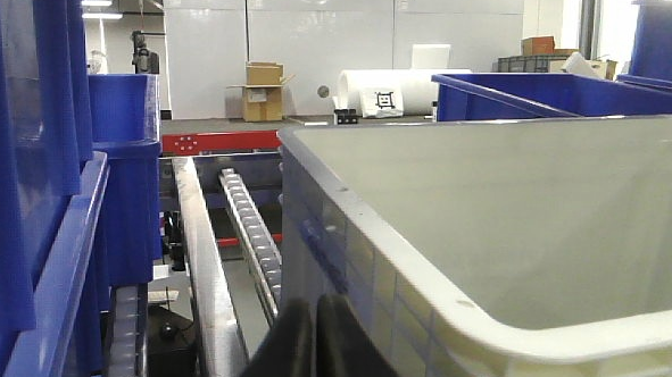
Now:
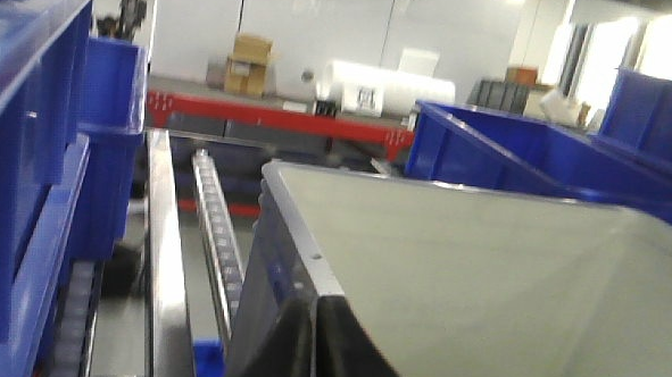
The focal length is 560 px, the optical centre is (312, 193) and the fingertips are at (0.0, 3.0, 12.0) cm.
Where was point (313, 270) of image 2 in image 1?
[341, 200]
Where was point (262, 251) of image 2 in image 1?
[291, 216]
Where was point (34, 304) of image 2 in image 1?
[61, 298]
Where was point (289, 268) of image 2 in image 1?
[319, 216]
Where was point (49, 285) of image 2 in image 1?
[75, 279]
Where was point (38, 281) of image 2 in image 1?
[63, 275]
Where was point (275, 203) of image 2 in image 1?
[294, 158]
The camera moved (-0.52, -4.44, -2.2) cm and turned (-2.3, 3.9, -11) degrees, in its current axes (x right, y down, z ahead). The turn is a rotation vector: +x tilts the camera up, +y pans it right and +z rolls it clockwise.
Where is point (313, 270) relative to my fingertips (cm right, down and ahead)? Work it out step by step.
Match in image 1: (341, 200)
Lens distortion: small
With the camera's turn undone = (341, 200) rotated by (2.3, -3.9, 11) degrees = (303, 179)
Disparity in y = 179 - 270 = -91 px
Pixels from centre = 179 - 193 = -14 px
Depth = (focal length * move down - pixels from centre * move ahead) / disparity = (560 * (-4.44) - (-14) * (-2.2)) / (-91) = (-2486.4 - 30.8) / (-91) = -2517.2 / (-91) = 27.7 cm
Right of the camera = (x - centre x) * depth / focal length = (313 - 312) * 27.7 / 560 = 0.0 cm
Down from the camera = (y - centre y) * depth / focal length = (270 - 193) * 27.7 / 560 = 3.8 cm
Offset = (right, down, depth) - fingertips = (0.0, 3.8, 27.7) - (0.0, 3.0, 12.0) = (0.0, 0.8, 15.7) cm
Between the fingers? no
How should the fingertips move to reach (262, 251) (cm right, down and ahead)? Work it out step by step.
Match in image 1: (291, 216)
Lens distortion: small
With the camera's turn undone = (291, 216) rotated by (2.3, -3.9, 11) degrees = (251, 186)
Disparity in y = 186 - 251 = -65 px
Pixels from centre = 186 - 193 = -7 px
Depth = (focal length * move down - pixels from centre * move ahead) / disparity = (560 * (-4.44) - (-7) * (-2.2)) / (-65) = (-2486.4 - 15.4) / (-65) = -2501.8 / (-65) = 38.5 cm
Right of the camera = (x - centre x) * depth / focal length = (262 - 312) * 38.5 / 560 = -3.4 cm
Down from the camera = (y - centre y) * depth / focal length = (251 - 193) * 38.5 / 560 = 4.0 cm
Offset = (right, down, depth) - fingertips = (-3.4, 4.0, 38.5) - (0.0, 3.0, 12.0) = (-3.4, 1.0, 26.5) cm
Between the fingers? no
